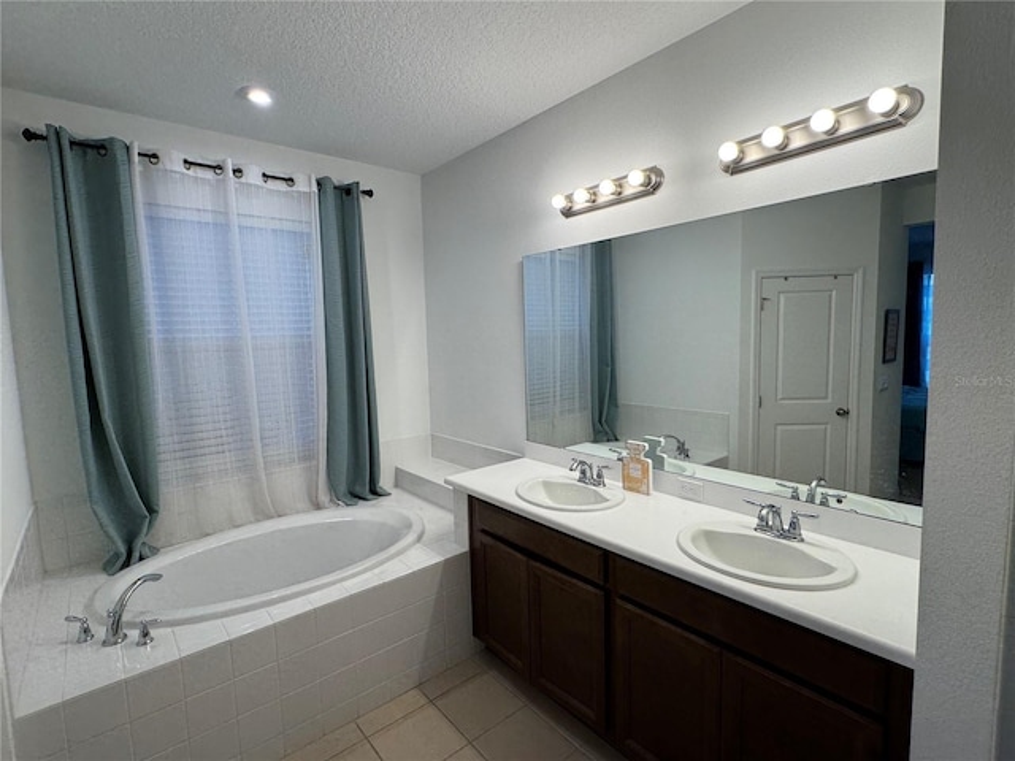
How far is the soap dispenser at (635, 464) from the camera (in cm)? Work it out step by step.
Edge pixels: (637, 440), (637, 493)
True span ≈ 22.0 cm
Span in pixels = 493 − 440 = 53 px
Focal length ≈ 490 px
Depth = focal length × true span / span in pixels = 490 × 22.0 / 53 = 203.4 cm
